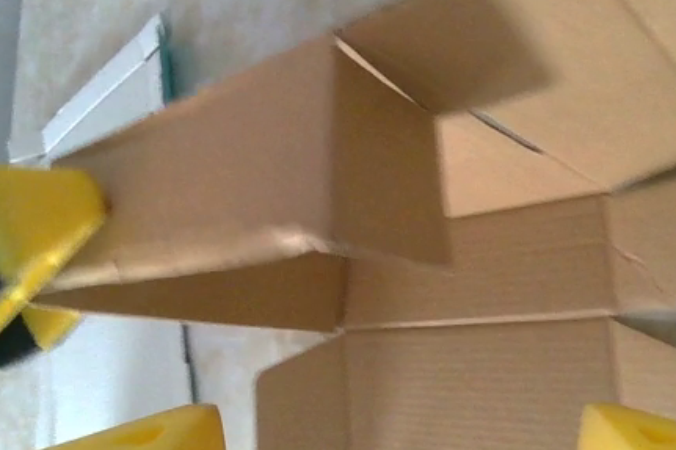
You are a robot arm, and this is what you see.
- Which direction, right or left, would a camera pan that heads away from the box at pixel 581,71?
- Left.
- For a person standing where the camera is and facing the same way, which hand, left or right, is farther from the box at pixel 581,71?
- Left.
